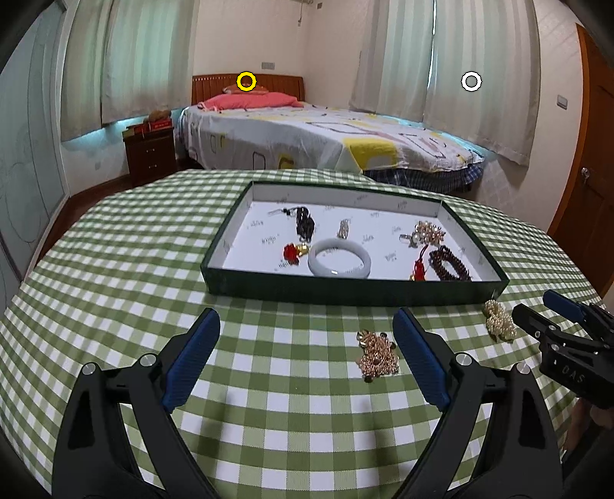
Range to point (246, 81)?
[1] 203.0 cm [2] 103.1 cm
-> [1]
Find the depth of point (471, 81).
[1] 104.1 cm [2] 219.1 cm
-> [1]
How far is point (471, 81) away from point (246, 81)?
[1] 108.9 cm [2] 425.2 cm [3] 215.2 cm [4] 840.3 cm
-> [3]
